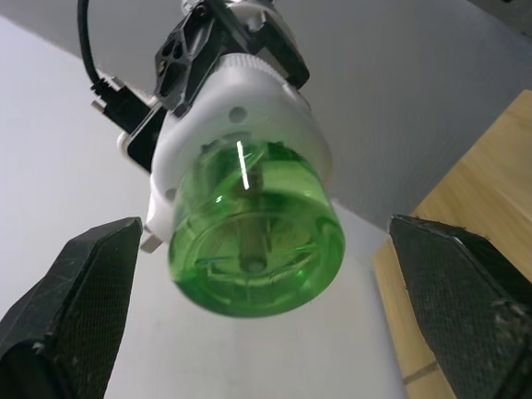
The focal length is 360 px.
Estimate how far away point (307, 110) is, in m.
0.120
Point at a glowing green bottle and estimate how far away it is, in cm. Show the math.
Position in the image: (256, 248)
Edges: (175, 219), (344, 241)
Size in pixels = √((344 − 175)² + (241 − 219)²) = 170 px
Real size ≈ 4.5 cm
Depth = focal length × real size ÷ size in pixels = 360 × 4.5 ÷ 170 = 9.5 cm
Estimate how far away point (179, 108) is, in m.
0.124
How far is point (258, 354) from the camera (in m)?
0.324
